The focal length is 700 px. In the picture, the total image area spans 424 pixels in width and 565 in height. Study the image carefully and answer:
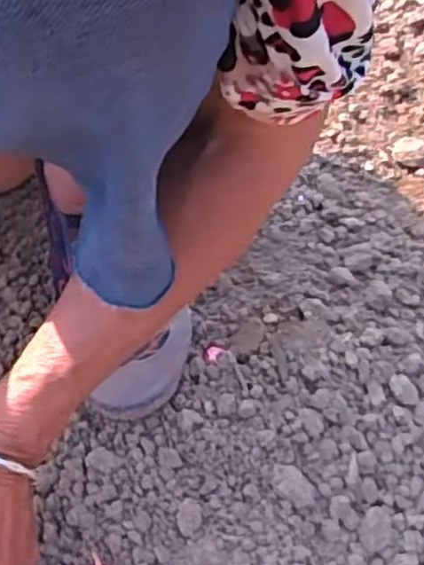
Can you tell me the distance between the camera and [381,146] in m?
0.660

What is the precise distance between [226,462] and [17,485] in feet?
0.480

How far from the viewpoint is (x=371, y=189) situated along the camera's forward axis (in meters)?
0.640

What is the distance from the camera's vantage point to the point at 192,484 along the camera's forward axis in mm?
460

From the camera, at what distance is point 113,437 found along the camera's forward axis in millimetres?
468

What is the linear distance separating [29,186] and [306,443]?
0.296 meters

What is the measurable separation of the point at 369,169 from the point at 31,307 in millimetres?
333

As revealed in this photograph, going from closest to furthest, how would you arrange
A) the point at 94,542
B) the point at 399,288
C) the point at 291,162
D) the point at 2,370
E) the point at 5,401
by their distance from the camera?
1. the point at 291,162
2. the point at 5,401
3. the point at 94,542
4. the point at 2,370
5. the point at 399,288

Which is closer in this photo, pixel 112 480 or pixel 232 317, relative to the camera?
pixel 112 480

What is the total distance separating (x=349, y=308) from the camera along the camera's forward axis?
550 mm

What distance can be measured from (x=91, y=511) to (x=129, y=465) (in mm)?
37

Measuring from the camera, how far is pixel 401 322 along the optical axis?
1.818 feet

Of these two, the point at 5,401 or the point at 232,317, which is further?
the point at 232,317

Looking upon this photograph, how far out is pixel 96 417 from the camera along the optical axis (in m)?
0.473

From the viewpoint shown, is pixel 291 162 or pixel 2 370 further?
pixel 2 370

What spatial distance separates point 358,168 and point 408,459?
0.915ft

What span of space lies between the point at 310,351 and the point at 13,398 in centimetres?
22.9

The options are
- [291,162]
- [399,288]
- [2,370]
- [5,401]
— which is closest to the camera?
[291,162]

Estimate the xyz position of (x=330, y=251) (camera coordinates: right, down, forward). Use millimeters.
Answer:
(97, -26, 581)

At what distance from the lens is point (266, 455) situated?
18.24 inches

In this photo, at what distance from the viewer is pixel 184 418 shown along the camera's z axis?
461 millimetres

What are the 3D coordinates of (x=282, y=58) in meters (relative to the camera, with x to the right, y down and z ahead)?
(0.024, -0.076, 0.240)

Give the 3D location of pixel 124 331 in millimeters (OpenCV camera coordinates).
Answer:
(-45, 25, 353)
